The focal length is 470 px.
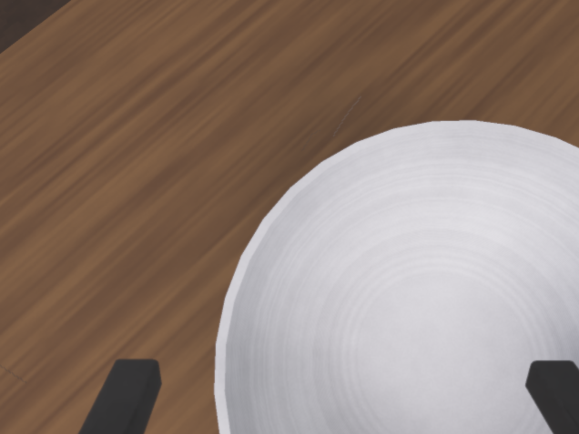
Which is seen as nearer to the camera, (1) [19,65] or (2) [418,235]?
(2) [418,235]

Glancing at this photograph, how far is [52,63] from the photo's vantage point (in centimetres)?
22.3

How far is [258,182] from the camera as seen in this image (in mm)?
203

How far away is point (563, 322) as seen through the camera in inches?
6.85

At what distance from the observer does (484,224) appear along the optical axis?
180 millimetres

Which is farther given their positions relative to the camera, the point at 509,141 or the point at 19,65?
the point at 19,65

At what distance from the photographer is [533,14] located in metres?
0.22

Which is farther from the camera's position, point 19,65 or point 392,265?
point 19,65

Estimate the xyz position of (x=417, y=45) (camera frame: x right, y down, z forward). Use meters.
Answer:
(0.060, -0.080, 0.218)

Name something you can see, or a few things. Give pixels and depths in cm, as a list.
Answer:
- bowl [425,297]: 18.2 cm

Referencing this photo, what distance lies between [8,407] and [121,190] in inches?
3.68

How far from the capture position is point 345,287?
0.18m

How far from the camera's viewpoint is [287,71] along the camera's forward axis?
0.712 feet

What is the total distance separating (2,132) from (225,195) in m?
0.11

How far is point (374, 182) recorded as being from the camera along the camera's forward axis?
0.558 feet

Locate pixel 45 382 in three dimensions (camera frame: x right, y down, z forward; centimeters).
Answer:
(-9.4, 6.4, 18.4)

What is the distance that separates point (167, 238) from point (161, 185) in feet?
0.08

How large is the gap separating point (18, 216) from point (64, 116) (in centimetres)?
4.9
